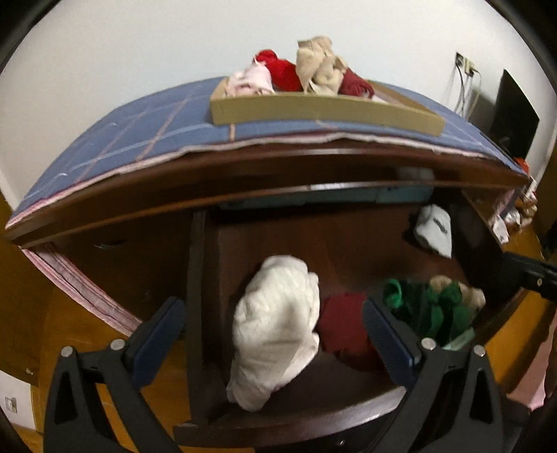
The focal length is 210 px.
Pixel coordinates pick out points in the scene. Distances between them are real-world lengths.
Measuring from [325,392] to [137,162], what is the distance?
0.297 meters

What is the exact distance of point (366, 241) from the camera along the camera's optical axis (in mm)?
310

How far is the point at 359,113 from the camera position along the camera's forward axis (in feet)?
0.653

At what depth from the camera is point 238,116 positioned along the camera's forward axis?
19.7 centimetres

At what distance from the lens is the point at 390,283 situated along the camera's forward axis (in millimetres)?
245

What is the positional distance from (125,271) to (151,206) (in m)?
0.244

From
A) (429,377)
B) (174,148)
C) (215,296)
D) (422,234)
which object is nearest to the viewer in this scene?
(429,377)

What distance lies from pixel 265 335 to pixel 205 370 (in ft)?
0.192

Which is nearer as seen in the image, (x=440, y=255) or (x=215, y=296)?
(x=215, y=296)

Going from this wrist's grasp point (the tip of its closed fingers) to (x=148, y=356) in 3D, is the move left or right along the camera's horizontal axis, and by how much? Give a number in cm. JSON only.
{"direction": "left", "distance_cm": 4.9}

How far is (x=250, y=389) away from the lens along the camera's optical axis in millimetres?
153

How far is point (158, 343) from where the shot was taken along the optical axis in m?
0.075

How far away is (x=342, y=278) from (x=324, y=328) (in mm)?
83

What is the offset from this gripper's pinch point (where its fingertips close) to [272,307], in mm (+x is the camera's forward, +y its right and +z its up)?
(52, -1, -24)

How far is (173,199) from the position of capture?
190 mm

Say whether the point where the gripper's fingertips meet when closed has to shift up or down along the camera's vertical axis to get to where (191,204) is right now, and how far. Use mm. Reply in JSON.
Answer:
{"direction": "up", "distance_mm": 70}

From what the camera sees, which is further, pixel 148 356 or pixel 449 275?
pixel 449 275

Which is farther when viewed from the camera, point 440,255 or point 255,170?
point 440,255

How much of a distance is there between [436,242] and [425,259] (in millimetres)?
35

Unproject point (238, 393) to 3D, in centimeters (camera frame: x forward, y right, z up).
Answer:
(15.8, -3.2, -13.9)

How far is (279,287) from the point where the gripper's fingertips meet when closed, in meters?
0.064

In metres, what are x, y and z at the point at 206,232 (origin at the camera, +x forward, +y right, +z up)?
(0.216, -0.070, 0.007)

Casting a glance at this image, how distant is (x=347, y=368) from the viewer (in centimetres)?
19.6

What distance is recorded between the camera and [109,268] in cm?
32.8

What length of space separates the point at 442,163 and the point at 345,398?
29.3cm

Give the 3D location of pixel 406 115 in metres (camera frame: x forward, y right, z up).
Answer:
(0.198, 0.166, 0.156)

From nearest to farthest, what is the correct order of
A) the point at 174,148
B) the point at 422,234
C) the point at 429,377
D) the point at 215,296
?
1. the point at 429,377
2. the point at 174,148
3. the point at 215,296
4. the point at 422,234
